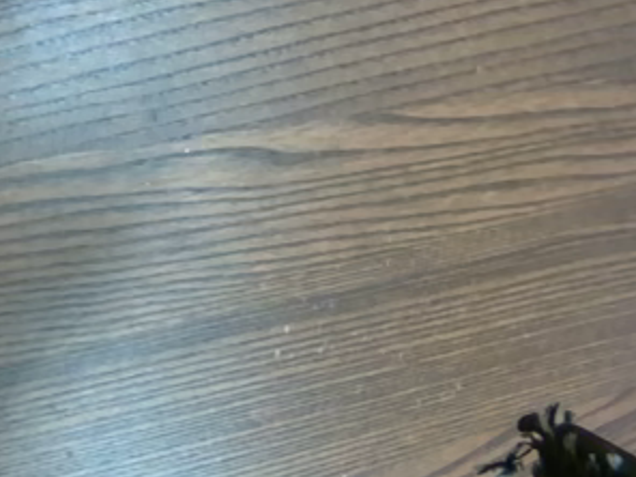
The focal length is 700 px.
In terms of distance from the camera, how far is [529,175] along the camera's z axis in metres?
0.340

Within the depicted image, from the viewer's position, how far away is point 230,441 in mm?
297

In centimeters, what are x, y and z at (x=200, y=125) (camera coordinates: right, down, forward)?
(-4.5, -4.3, 26.1)

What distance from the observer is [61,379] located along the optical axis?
10.12 inches

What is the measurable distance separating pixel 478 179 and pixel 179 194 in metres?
0.139

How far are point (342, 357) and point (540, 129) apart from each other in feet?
0.454

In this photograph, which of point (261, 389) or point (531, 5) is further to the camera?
point (531, 5)

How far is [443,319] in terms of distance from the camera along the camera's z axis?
13.20 inches

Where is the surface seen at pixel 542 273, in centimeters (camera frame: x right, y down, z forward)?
(10.5, 1.7, 35.7)

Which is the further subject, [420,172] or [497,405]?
[497,405]

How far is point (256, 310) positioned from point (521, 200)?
0.138 m

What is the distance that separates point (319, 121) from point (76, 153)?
9.8 cm

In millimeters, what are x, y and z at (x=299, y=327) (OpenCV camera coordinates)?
(-9, 38, 301)

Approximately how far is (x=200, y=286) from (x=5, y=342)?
77 millimetres

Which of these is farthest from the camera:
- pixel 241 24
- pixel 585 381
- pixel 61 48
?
pixel 585 381

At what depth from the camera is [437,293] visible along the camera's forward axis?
13.02 inches

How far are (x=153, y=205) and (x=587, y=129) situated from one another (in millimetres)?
212

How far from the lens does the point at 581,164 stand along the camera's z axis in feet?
1.159

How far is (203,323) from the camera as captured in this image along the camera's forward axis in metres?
0.279

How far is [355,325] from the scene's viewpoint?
31.4 cm

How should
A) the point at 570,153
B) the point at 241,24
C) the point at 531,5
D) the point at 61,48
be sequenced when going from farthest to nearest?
the point at 570,153 > the point at 531,5 > the point at 241,24 > the point at 61,48

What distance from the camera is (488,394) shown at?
359 mm

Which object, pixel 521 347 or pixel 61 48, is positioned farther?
pixel 521 347
